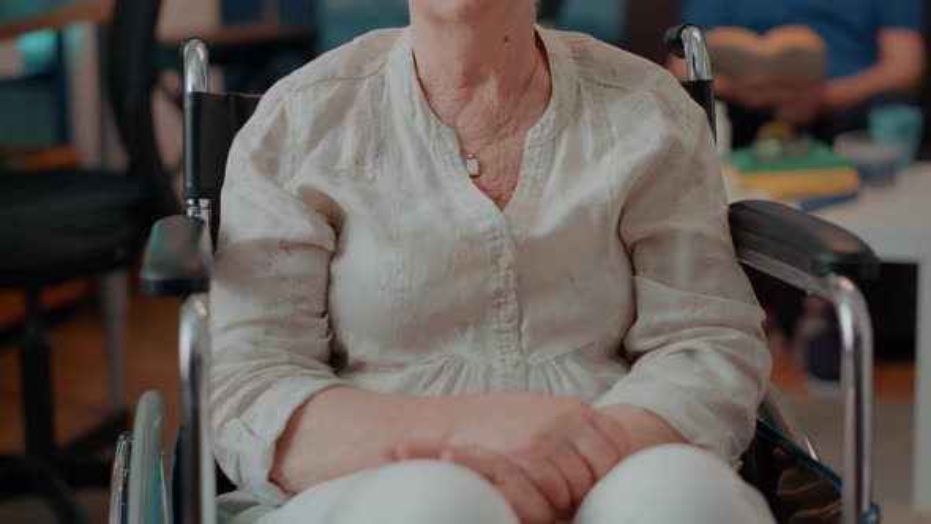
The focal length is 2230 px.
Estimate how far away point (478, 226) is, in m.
2.101
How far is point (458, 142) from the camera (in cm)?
214.2
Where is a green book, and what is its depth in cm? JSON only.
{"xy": [786, 161], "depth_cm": 326.9}
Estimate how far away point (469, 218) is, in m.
2.104
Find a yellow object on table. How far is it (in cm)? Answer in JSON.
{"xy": [792, 175], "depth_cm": 322.7}
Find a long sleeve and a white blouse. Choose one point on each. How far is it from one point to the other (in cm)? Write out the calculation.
Long sleeve: pixel (267, 303), depth ≈ 208.0 cm
White blouse: pixel (472, 267), depth ≈ 210.1 cm
Difference across the image ≈ 19.4 cm
Depth difference = 210.1 - 208.0 = 2.1 cm
Straight-line distance = sqrt(difference across the image^2 + depth difference^2) = sqrt(19.4^2 + 2.1^2) = 19.5 cm
